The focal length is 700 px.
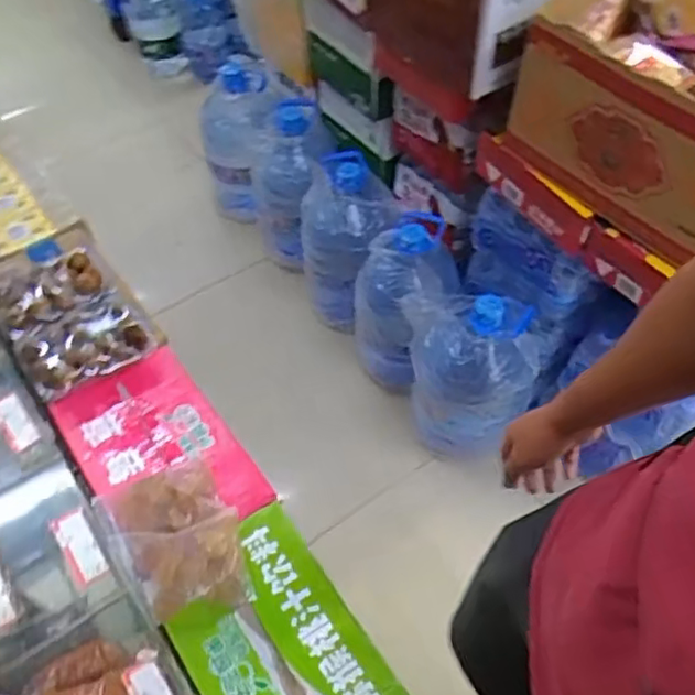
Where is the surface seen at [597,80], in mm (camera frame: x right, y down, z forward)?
(359, -383, 1014)

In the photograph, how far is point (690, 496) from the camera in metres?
0.375

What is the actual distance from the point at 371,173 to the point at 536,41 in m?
0.666

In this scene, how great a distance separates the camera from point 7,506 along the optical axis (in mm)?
882

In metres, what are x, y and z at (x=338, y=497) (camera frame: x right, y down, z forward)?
(-0.022, 0.376, 1.743)

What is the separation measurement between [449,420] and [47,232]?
2.850ft

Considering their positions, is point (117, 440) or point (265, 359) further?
point (265, 359)

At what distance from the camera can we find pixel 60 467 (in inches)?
35.80

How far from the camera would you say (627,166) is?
1068 millimetres

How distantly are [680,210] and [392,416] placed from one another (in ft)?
3.271

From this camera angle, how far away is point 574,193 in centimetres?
116.3

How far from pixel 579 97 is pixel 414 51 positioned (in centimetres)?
45.8

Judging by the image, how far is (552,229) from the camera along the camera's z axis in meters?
1.254

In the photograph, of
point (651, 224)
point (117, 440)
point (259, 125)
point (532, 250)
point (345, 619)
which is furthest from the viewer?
point (259, 125)

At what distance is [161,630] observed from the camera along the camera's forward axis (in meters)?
0.780

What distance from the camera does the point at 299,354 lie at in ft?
6.221

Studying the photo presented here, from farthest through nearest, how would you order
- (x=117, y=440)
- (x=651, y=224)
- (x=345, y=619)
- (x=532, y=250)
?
(x=532, y=250)
(x=651, y=224)
(x=117, y=440)
(x=345, y=619)

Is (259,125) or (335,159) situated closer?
(335,159)

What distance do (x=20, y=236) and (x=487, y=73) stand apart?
864 millimetres

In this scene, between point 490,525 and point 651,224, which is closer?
point 651,224

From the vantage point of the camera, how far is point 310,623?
80.6 centimetres

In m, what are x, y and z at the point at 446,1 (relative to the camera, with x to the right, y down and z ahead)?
(0.160, -0.559, 1.139)

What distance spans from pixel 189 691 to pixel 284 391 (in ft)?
3.792
